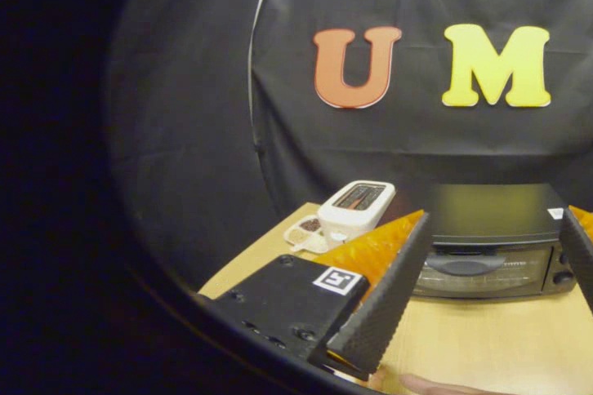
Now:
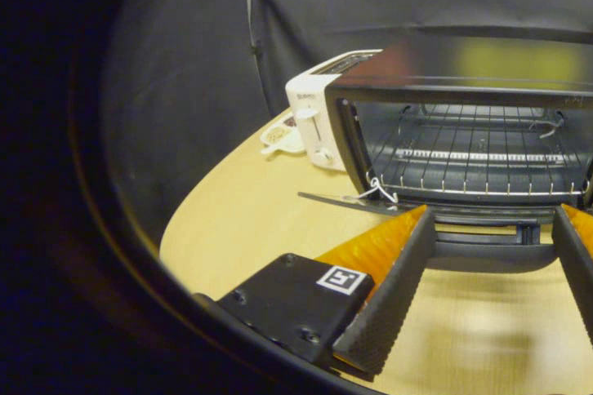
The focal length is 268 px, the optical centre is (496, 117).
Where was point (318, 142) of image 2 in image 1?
hidden
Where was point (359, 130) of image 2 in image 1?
hidden
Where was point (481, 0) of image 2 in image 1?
[459, 131]
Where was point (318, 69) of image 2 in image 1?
[337, 199]
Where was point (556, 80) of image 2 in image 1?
[511, 234]
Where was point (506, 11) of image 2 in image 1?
[480, 139]
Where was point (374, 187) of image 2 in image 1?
hidden
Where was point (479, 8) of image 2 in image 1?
[457, 137]
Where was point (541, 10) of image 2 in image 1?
[509, 137]
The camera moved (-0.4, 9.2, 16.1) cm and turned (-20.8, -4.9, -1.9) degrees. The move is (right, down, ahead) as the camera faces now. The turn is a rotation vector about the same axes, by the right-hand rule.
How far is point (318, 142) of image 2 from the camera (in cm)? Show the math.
Same point in image 1: hidden, so can't triangulate
Depth by eye ≈ 31.5 cm
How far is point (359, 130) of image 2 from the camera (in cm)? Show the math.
Same point in image 1: hidden, so can't triangulate
Depth by eye ≈ 23.7 cm
